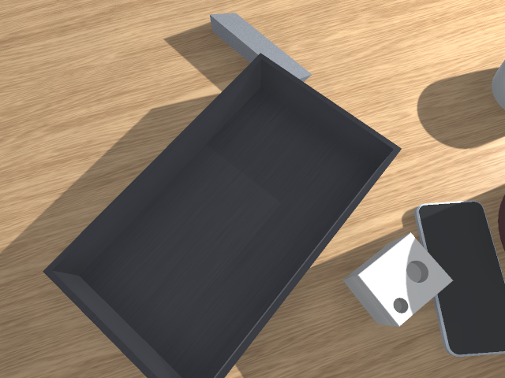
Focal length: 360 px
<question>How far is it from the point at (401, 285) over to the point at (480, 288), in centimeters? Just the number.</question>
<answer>10.8</answer>
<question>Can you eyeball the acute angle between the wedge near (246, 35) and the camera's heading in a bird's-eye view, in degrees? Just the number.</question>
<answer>42</answer>
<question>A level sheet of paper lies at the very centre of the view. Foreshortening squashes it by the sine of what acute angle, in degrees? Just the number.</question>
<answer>71</answer>
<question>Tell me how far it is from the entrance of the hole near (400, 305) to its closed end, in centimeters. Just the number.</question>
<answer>1.4</answer>
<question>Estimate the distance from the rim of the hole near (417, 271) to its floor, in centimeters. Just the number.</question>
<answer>1.4</answer>
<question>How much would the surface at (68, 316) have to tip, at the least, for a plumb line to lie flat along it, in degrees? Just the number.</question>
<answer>90</answer>
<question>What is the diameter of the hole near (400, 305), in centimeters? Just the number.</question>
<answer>1.2</answer>
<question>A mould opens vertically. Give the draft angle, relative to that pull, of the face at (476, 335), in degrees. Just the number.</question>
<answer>90</answer>
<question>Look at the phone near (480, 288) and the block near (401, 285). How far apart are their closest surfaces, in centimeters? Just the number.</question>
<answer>0.6</answer>
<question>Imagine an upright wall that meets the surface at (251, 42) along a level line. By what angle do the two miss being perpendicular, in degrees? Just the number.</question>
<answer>33</answer>
